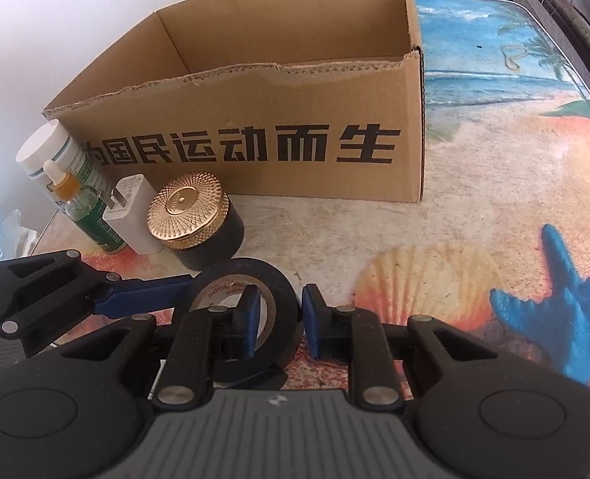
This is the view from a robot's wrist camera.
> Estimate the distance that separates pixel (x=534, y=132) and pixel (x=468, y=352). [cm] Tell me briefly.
Pixel (x=468, y=352) lies at a distance from pixel (x=534, y=132) of about 25.5 cm.
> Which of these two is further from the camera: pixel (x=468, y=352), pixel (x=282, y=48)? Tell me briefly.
Out of pixel (x=468, y=352) and pixel (x=282, y=48), the one further from the camera is pixel (x=282, y=48).
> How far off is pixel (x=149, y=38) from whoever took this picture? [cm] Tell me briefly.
The depth of pixel (x=149, y=38) is 35.1 cm.
